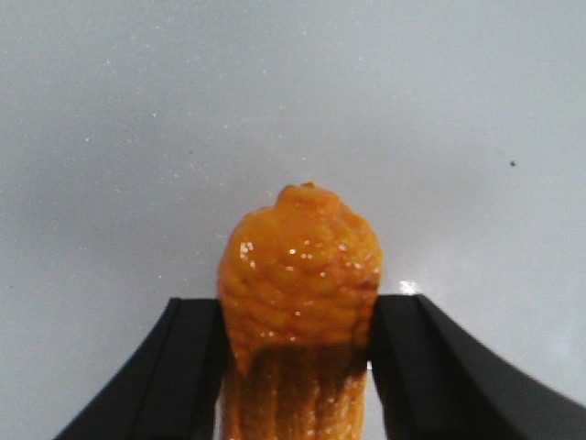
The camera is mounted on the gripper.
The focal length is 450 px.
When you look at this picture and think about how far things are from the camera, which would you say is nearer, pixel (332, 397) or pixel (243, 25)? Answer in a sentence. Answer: In this photo, of pixel (332, 397) and pixel (243, 25), the one closer to the camera is pixel (332, 397).
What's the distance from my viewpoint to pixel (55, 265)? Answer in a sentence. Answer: From the viewpoint of this photo, pixel (55, 265) is 14.8 cm away.
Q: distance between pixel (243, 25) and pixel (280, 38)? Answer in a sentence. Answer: The vector from pixel (243, 25) to pixel (280, 38) has a length of 1.2 cm.
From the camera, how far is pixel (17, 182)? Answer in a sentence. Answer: From where the picture was taken, pixel (17, 182) is about 14.4 cm away.
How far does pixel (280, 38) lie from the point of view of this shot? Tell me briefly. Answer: Pixel (280, 38) is at a depth of 13.7 cm.
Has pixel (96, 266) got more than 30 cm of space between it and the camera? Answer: No.
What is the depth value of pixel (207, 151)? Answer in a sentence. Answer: By my estimate, pixel (207, 151) is 14.2 cm from the camera.
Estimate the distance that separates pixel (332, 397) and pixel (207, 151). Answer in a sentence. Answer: The actual distance between pixel (332, 397) and pixel (207, 151) is close to 8.0 cm.
